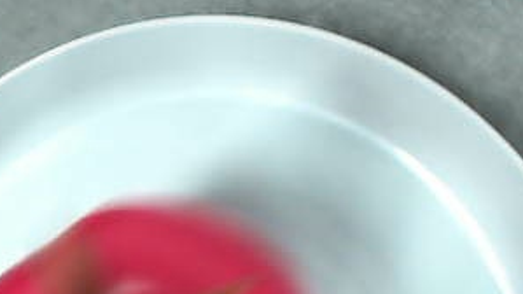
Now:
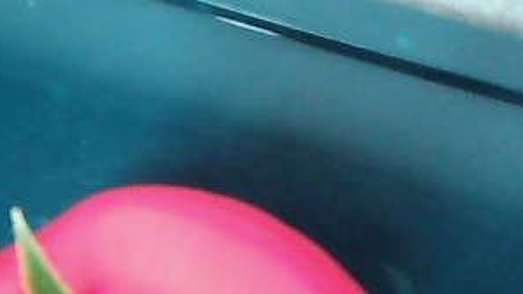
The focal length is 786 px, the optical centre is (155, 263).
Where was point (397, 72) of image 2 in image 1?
out of view
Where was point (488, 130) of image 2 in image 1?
out of view
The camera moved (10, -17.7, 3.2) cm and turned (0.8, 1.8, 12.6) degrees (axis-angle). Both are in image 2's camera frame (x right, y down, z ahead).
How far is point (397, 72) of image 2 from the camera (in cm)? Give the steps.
Same point in image 1: out of view, so can't triangulate
Depth by eye ≈ 14.9 cm
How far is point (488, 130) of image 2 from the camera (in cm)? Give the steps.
Same point in image 1: out of view, so can't triangulate
Depth by eye ≈ 14.5 cm
